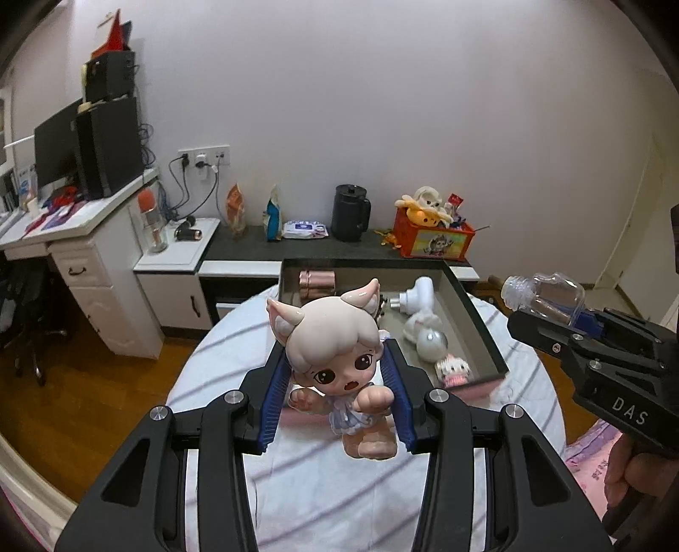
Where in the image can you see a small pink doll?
454,369
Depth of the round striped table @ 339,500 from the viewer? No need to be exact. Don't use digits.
One hundred ninety-one millimetres.
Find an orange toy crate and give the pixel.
432,237
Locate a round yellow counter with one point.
No round yellow counter visible.
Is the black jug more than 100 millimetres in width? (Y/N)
Y.
